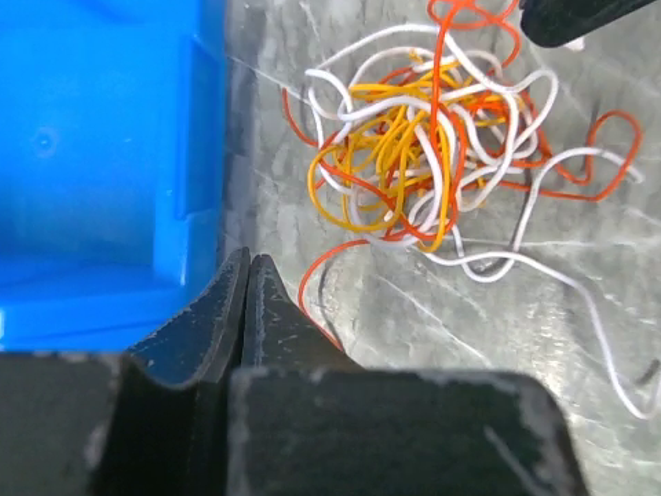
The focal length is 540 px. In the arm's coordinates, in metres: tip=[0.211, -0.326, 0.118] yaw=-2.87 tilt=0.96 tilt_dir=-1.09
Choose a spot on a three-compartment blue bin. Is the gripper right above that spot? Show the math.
Three-compartment blue bin: pixel (43, 115)
Spot straight below the gripper: (329, 250)
Gap right in the image ≈ -0.160 m
Gap up in the image ≈ 0.070 m
Image right, in the arm's axes = (cos(yaw), sin(yaw)) = (cos(-2.87), sin(-2.87)) = (-0.963, -0.268)
Image up, in the arm's axes = (-sin(yaw), cos(yaw)) = (0.268, -0.963)
Move = gap right × image right + gap up × image up = -0.160 × (-0.963, -0.268) + 0.070 × (0.268, -0.963) = (0.173, -0.025) m
New position = tip + move = (0.211, -0.326) + (0.173, -0.025) = (0.384, -0.351) m
Length of the move = √(0.173² + (-0.025)²) = 0.175 m
Lined up (within 0.02 m)? 0.175 ≥ 0.02, so no
